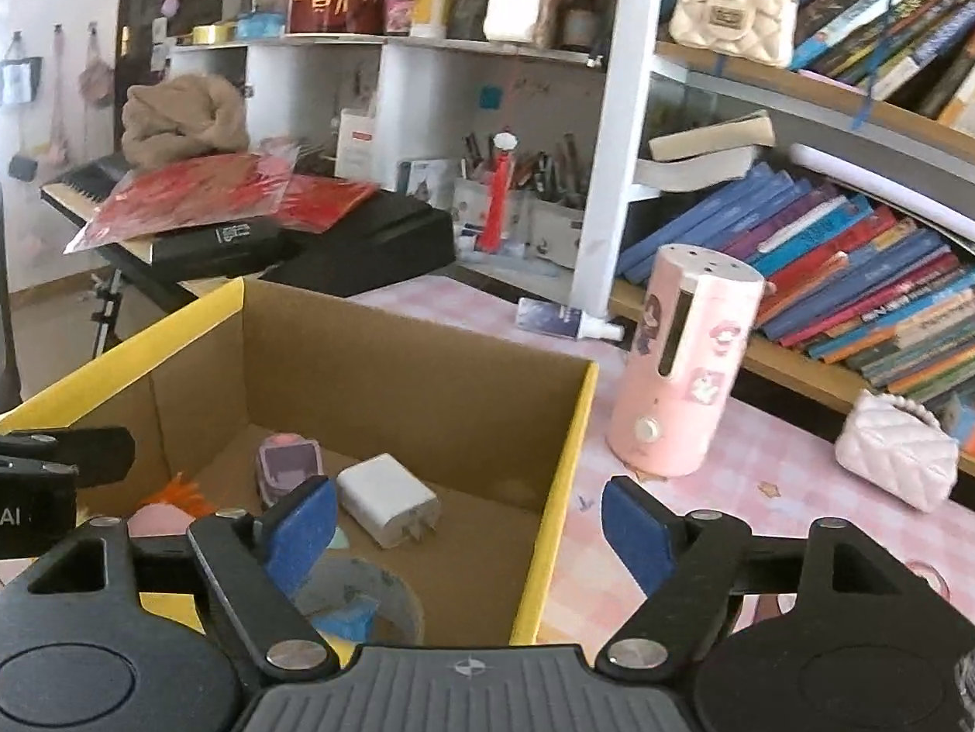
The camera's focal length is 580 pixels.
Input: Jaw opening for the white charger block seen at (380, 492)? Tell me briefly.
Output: Something like 5.8 cm.
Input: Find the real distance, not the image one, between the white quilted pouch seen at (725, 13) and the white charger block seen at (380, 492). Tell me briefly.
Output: I'd say 51.2 cm.
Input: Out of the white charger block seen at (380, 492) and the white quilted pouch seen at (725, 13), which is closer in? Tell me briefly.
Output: The white charger block is nearer the lens.
